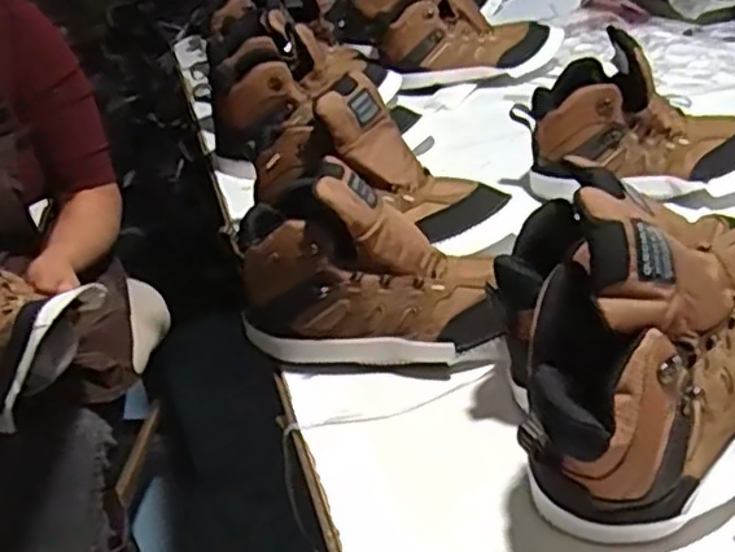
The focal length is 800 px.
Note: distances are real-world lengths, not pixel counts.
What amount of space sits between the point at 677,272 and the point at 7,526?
76.1 cm

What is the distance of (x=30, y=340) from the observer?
0.68 metres

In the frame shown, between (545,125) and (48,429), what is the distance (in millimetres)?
636

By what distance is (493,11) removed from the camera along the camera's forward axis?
1.60 meters

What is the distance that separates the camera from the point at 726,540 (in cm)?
49.1

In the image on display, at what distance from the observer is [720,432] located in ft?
1.67

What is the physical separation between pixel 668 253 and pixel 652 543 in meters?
0.18

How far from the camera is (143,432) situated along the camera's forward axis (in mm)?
1480

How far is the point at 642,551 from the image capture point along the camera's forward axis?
491 millimetres

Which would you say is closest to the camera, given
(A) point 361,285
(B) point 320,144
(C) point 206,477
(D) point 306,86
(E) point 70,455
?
(A) point 361,285

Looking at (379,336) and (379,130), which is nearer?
(379,336)

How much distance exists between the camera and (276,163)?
818mm

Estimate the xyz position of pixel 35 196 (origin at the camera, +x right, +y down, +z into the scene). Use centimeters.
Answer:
(-43.5, -10.4, 103.9)

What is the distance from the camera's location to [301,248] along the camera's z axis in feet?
2.08

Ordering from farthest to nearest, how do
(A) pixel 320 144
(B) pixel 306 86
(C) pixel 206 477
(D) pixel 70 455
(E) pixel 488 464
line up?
1. (C) pixel 206 477
2. (B) pixel 306 86
3. (D) pixel 70 455
4. (A) pixel 320 144
5. (E) pixel 488 464

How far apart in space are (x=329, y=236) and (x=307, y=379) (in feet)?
0.40

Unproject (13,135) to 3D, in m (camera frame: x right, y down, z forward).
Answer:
(-0.454, -0.181, 1.018)

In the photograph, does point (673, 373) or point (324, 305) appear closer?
point (673, 373)

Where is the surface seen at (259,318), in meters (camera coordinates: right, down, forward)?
(-0.092, 0.036, 0.682)

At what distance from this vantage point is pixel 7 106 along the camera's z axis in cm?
102.0

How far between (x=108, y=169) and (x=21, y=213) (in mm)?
131

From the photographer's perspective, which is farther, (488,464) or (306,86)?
(306,86)

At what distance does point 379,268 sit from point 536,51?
2.499ft
